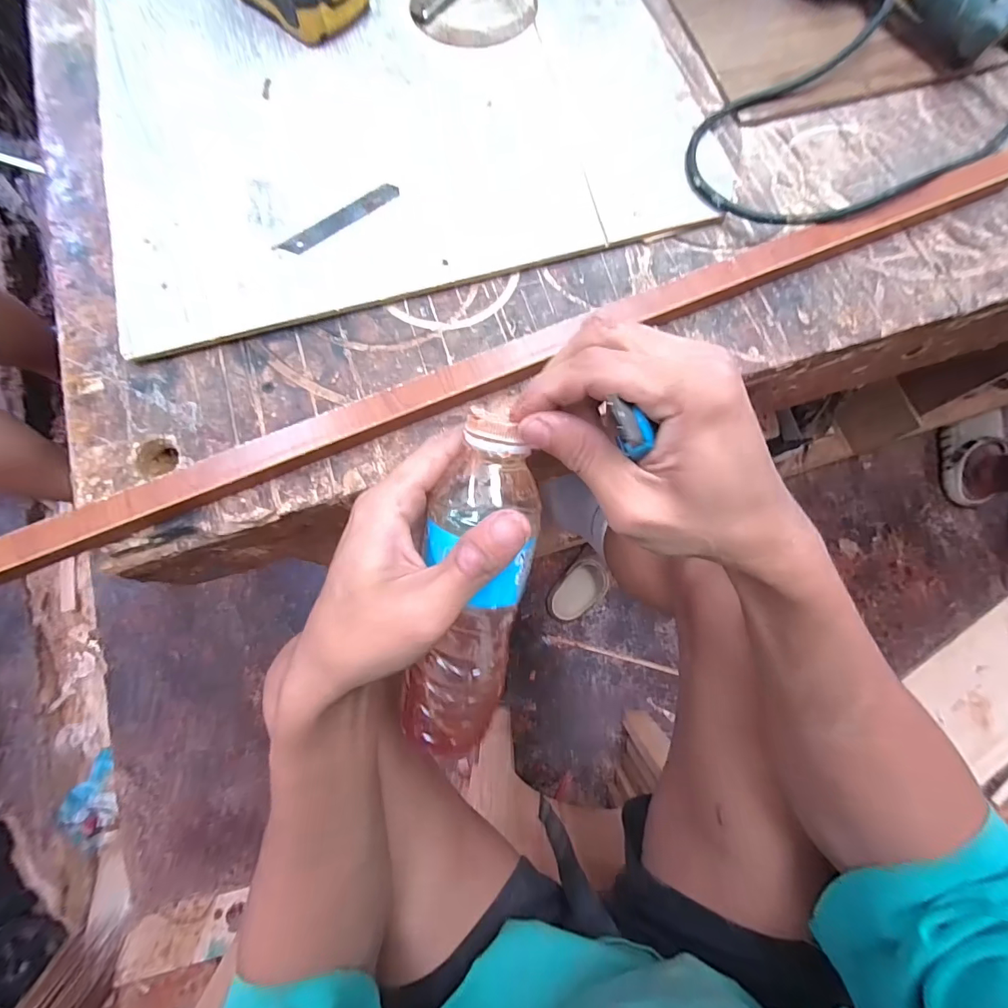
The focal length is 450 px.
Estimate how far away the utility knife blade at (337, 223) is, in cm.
34.8
